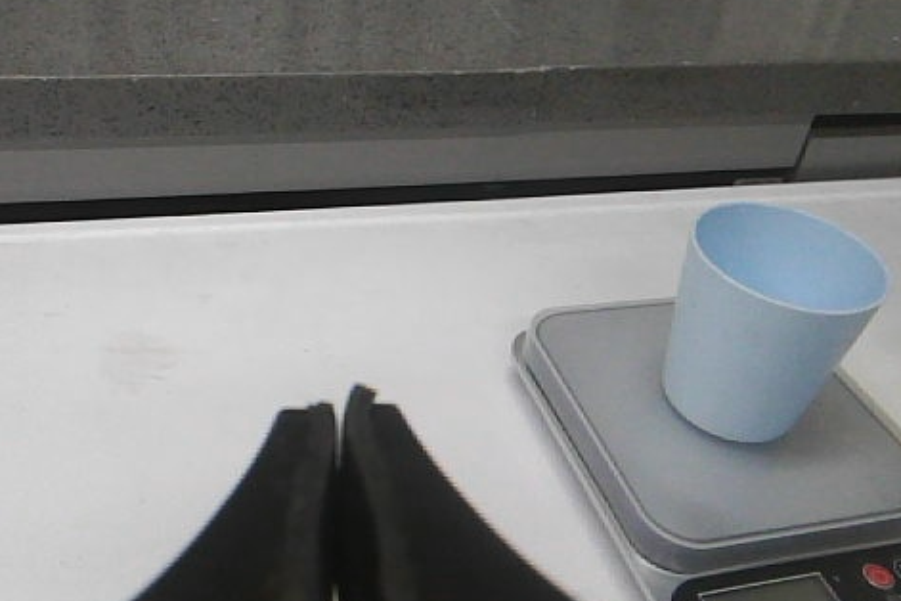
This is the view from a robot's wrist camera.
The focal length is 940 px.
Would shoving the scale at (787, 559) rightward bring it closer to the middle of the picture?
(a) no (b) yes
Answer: a
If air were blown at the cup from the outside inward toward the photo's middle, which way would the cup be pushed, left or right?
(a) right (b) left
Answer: b
